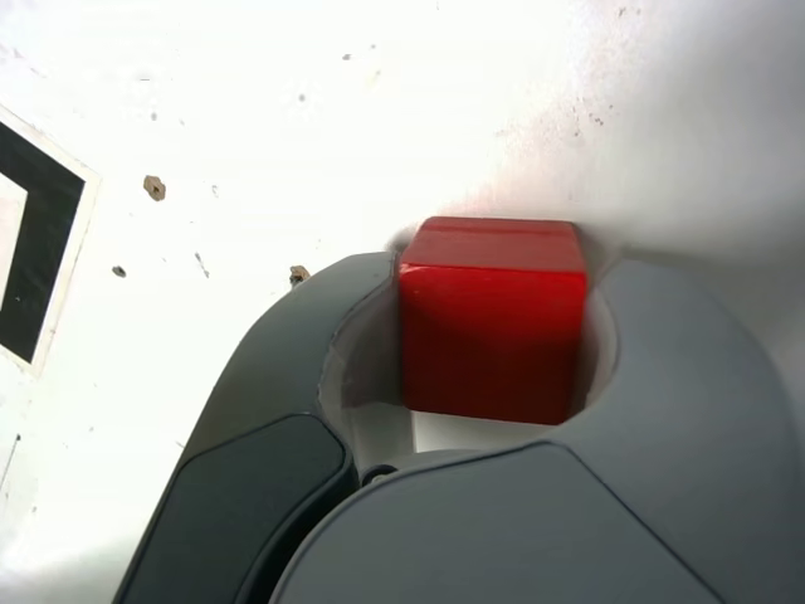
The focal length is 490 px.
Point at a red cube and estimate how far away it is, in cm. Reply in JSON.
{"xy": [491, 321], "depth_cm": 10.7}
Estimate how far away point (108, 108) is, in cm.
15.1
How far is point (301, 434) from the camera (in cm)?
7.2
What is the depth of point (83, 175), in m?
0.163
